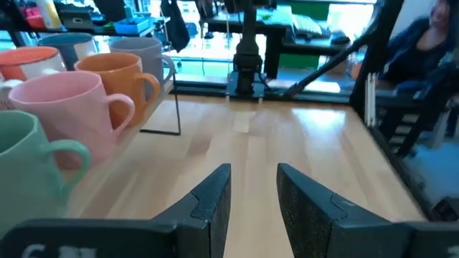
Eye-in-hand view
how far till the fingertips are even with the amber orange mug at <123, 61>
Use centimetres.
26.5 centimetres
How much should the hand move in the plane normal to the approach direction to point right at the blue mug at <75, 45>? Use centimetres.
Left 26.2 centimetres, up 6.0 centimetres
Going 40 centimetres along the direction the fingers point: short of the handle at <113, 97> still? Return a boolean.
False
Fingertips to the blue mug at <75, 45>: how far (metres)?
0.401 metres
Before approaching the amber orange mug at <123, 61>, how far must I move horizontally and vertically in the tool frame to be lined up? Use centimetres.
Left 17.4 centimetres, up 3.6 centimetres
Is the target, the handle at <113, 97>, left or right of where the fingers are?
Left
